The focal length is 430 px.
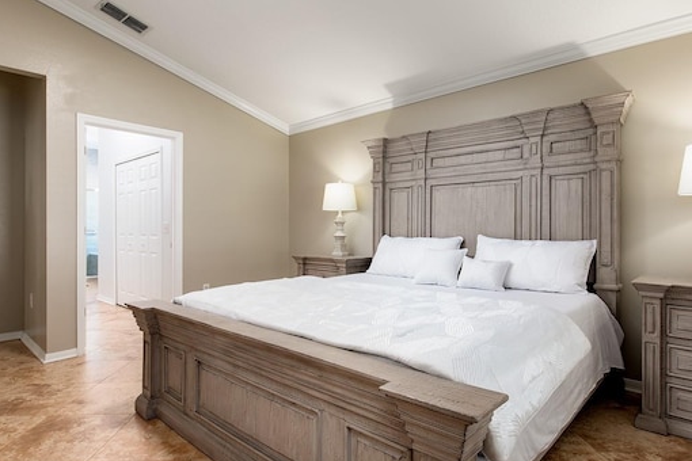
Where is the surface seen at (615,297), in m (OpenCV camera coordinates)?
(1.73, 0.43, 2.76)

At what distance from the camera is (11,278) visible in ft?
13.7

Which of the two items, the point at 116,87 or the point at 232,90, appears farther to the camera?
the point at 232,90

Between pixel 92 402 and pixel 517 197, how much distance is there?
10.6 feet

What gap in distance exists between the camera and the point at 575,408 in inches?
75.9

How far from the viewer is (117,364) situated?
3379mm

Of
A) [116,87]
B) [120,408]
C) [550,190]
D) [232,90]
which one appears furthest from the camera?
[232,90]

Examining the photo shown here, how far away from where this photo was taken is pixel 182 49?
3.85m

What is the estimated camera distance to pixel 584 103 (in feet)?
9.33

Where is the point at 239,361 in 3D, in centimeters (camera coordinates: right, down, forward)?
(-45, 55, 182)

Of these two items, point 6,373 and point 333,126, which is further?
point 333,126

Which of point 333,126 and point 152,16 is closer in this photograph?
point 152,16

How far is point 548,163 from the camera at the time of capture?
10.1 ft

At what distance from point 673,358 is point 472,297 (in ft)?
3.56

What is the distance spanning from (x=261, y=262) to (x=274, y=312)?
296 centimetres

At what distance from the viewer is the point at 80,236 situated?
361 cm

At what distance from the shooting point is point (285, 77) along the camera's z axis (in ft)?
13.3

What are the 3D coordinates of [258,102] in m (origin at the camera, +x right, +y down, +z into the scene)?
(-0.96, -1.41, 4.65)

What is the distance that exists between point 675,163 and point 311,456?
8.97 ft

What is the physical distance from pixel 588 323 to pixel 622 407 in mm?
792

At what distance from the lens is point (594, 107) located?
9.14ft

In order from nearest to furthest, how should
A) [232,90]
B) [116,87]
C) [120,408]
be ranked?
1. [120,408]
2. [116,87]
3. [232,90]

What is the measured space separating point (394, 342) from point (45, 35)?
3.75m
